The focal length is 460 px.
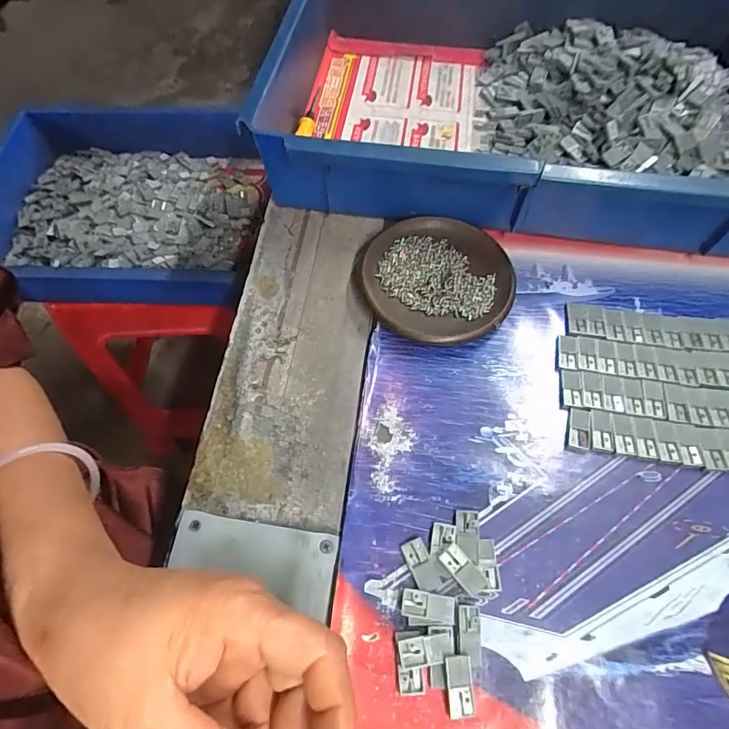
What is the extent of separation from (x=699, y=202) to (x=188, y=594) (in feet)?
1.233

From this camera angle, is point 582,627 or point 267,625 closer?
point 267,625

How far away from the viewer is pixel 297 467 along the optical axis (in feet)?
0.970

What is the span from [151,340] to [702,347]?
1065 mm

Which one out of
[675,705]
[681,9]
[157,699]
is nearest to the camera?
[157,699]

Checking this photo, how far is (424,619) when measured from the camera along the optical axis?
251mm

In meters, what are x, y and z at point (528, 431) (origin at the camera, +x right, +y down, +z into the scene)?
(0.108, 0.044, 0.306)

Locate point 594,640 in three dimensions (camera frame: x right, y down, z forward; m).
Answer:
(0.124, 0.149, 0.250)

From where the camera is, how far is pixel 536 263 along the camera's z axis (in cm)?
36.8

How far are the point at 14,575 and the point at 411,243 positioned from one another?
0.309 m

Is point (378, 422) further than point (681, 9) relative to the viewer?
No

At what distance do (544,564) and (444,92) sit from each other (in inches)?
16.97

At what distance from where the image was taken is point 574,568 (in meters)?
0.268

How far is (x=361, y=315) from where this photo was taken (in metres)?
0.347

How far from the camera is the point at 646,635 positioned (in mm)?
252

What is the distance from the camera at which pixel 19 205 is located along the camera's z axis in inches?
24.41

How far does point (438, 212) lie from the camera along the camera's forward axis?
364 millimetres

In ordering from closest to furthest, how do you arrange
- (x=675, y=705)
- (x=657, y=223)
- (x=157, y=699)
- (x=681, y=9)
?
(x=157, y=699) → (x=675, y=705) → (x=657, y=223) → (x=681, y=9)

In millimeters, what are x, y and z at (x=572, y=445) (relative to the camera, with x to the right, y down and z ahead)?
(133, 52, 298)

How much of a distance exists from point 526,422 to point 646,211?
174mm

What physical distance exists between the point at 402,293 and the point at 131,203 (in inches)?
17.39

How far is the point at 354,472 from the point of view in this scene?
289 mm
